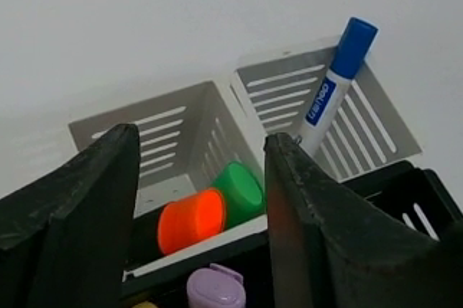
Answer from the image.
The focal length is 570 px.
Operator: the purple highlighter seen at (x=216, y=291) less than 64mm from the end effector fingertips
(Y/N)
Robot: N
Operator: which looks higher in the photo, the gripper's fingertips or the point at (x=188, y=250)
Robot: the gripper's fingertips
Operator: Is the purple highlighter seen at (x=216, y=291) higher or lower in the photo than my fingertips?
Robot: lower
